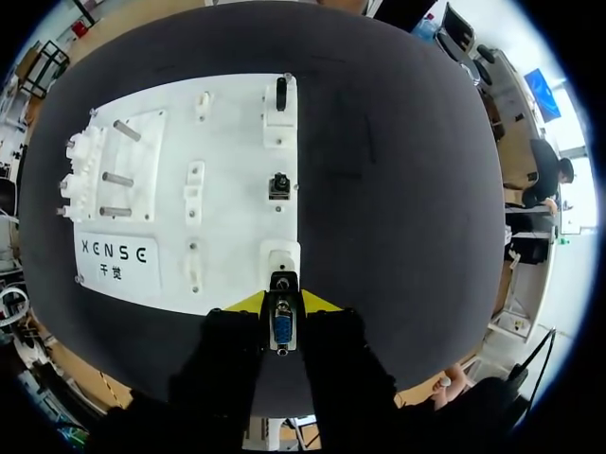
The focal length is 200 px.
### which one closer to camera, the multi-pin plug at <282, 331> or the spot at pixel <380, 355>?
multi-pin plug at <282, 331>

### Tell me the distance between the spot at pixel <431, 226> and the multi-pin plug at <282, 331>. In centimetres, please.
22.3

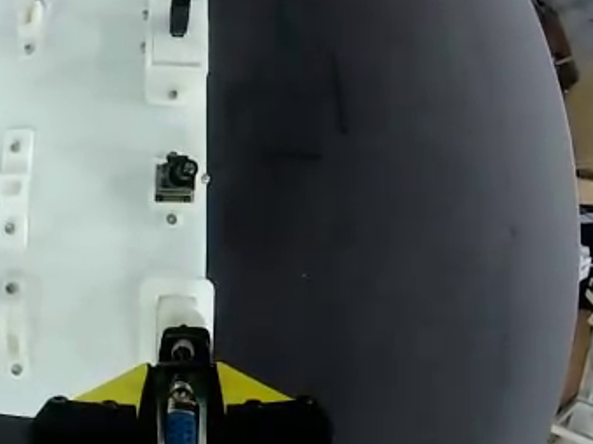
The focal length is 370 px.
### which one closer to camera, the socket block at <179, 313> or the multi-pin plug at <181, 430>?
multi-pin plug

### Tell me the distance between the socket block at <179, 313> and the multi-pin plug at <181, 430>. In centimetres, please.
5.3

